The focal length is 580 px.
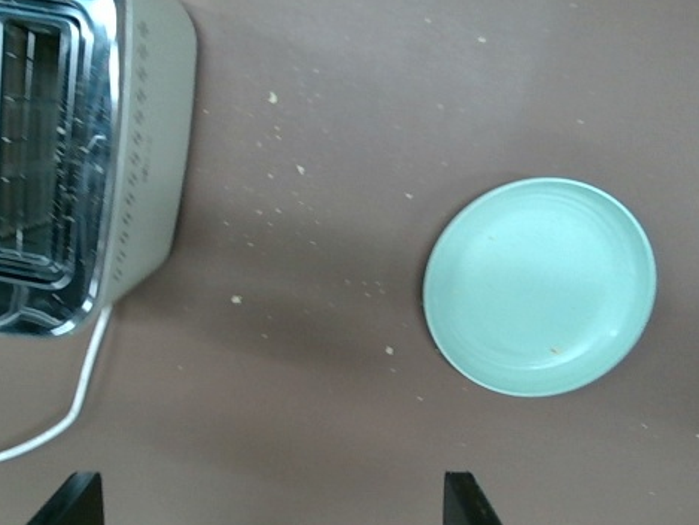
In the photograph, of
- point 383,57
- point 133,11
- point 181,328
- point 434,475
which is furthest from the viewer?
point 434,475

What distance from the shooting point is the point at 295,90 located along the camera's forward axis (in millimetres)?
494

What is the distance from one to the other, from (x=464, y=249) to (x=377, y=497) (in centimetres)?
26.8

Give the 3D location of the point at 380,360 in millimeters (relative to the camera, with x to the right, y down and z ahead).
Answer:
(29, 93, 552)

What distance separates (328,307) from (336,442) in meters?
0.14

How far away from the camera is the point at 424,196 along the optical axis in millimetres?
517

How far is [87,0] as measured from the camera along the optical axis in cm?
30.7

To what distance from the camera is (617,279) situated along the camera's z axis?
1.727 feet

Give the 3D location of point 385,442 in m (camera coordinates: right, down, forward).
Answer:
(0.035, 0.177, 0.571)

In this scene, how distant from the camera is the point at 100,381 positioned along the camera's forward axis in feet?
1.82

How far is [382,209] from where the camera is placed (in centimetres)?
51.9

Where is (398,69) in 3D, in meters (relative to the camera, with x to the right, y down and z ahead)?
(0.041, -0.163, 0.492)

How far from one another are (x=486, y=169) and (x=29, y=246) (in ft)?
1.20

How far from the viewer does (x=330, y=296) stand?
537mm

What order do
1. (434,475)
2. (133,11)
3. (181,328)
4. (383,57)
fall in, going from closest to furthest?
(133,11) → (383,57) → (181,328) → (434,475)

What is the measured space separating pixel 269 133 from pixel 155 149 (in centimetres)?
12.5

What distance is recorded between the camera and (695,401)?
0.56 metres

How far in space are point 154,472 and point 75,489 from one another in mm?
491

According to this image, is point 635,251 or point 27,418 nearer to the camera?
point 635,251

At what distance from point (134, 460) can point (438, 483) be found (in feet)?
1.01

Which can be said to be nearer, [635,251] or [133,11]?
[133,11]

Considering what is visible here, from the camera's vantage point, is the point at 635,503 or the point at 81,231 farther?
the point at 635,503

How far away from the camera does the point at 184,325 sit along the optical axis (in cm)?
54.2
